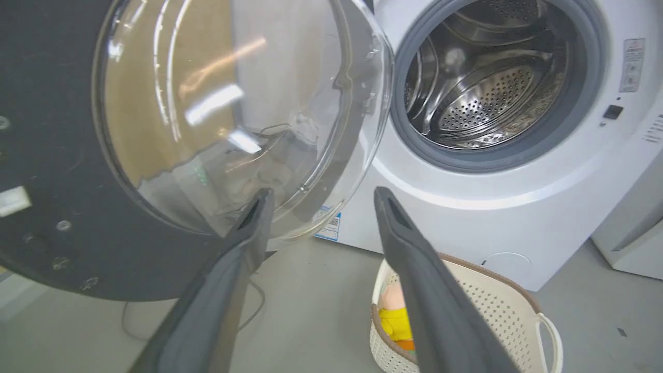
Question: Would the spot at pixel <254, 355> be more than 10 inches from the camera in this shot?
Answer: yes

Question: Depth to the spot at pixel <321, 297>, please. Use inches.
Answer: 24.0 inches

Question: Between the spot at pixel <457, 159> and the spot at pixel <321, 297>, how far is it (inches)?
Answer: 17.4 inches

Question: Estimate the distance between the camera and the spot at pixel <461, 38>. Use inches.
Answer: 26.5 inches

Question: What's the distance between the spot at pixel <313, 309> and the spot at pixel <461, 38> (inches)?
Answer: 31.4 inches

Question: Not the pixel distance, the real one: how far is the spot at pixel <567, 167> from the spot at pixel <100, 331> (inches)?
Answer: 39.1 inches

